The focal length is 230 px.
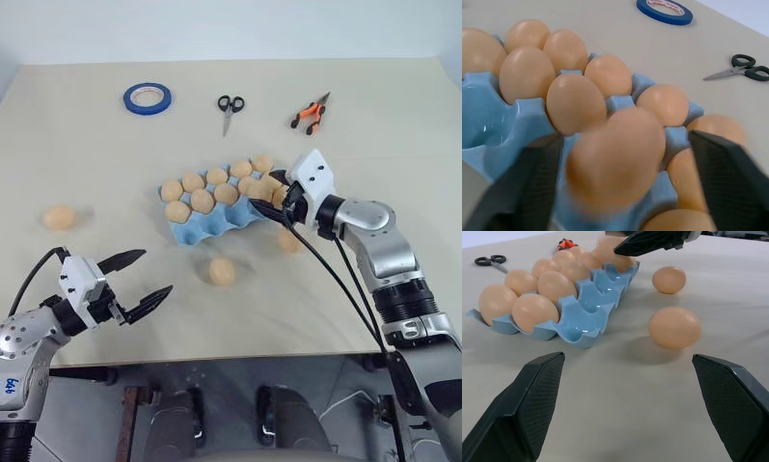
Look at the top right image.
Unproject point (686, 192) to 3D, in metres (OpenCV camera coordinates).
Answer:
(0.040, 0.043, 0.127)

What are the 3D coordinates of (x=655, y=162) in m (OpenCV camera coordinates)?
(0.021, 0.024, 0.119)

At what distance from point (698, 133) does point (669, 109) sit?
0.07m

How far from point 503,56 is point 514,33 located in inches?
1.24

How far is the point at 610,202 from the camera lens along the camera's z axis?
0.10 meters

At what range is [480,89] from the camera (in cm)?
15.1

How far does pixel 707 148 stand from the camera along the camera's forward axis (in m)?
0.09

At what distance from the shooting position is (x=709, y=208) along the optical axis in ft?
0.28

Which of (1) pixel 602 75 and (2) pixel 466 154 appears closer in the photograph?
(2) pixel 466 154

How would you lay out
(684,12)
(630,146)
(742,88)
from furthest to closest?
(684,12), (742,88), (630,146)

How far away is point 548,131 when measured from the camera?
14.6 centimetres

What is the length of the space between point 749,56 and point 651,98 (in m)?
0.28

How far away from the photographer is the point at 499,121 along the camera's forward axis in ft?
0.52

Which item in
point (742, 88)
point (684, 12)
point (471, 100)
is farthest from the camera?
point (684, 12)

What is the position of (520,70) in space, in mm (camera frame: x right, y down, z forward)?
(-65, -31, 156)

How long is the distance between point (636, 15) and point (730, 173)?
39.5cm

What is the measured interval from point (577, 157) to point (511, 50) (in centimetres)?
13.5

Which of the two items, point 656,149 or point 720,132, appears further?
point 720,132

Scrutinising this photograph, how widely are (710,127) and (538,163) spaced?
134mm

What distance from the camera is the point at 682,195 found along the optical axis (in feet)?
0.42

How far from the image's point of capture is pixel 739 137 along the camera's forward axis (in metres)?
0.17

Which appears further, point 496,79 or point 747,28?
point 747,28

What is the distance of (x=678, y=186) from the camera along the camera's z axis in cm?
13.0
